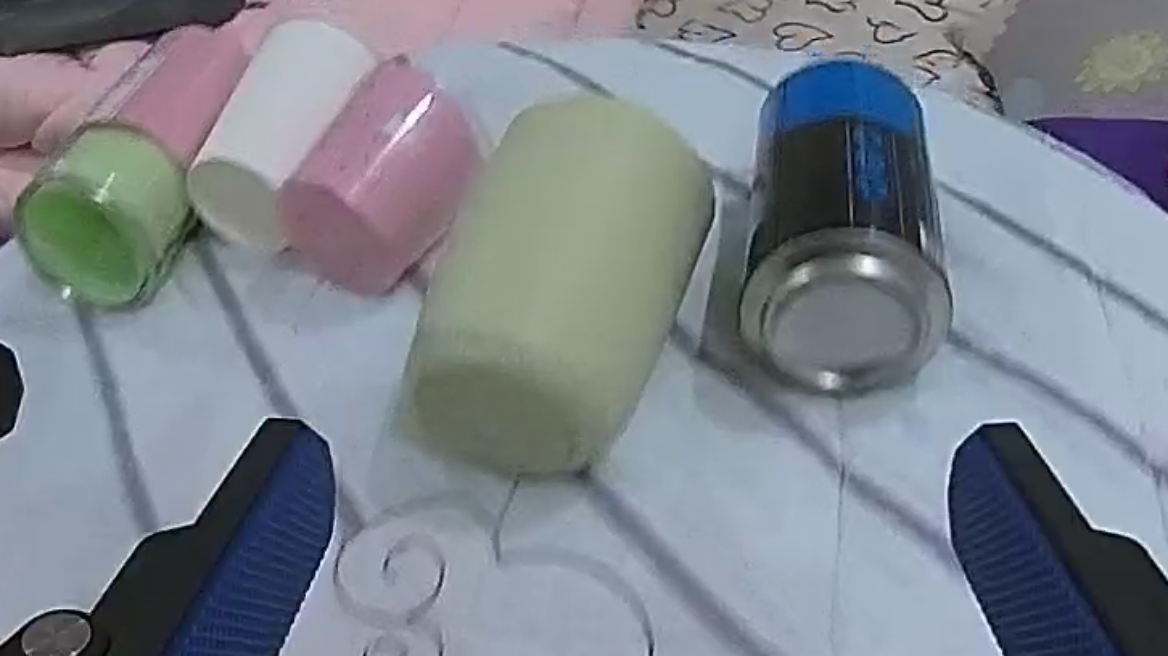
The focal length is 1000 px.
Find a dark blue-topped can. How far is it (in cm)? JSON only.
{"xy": [847, 287], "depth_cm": 28.6}
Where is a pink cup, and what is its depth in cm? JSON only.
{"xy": [374, 200], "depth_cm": 34.7}
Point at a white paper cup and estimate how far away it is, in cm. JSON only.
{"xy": [301, 76], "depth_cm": 40.3}
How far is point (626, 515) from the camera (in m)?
0.277
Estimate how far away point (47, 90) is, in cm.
94.0
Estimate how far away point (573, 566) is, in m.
0.263
